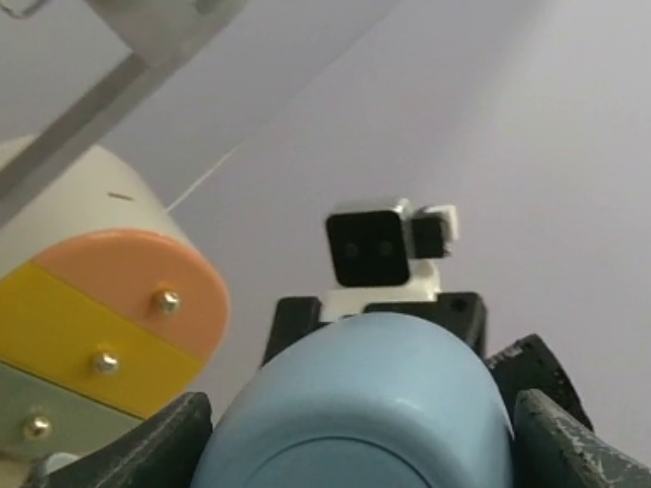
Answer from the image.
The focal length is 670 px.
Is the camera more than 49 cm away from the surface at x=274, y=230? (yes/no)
Yes
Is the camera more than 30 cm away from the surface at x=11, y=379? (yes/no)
Yes
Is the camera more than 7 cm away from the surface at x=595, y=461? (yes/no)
Yes
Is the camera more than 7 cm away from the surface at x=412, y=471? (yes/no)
Yes
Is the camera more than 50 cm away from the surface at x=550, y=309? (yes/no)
Yes
